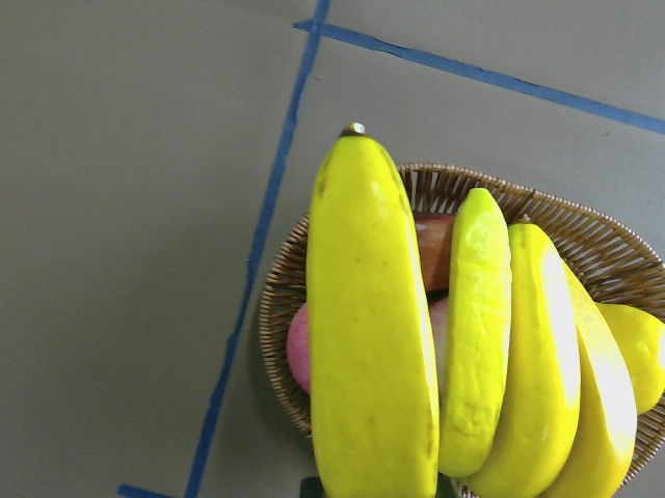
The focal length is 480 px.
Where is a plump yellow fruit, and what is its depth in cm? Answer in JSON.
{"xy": [375, 393], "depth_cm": 13.3}
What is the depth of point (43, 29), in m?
0.37
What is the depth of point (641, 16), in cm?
37.8
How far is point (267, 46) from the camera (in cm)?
37.4
